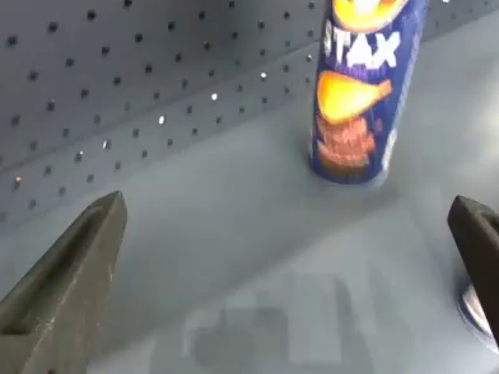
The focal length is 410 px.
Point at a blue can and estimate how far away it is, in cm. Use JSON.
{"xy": [374, 18], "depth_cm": 22.3}
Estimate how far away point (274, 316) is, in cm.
28.1
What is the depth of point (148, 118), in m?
0.362
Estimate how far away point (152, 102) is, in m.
0.356
